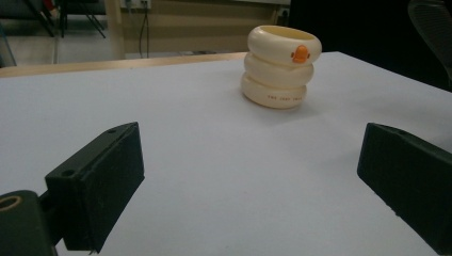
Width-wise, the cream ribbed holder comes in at 9.8 cm.
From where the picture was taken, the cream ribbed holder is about 28.9 cm away.
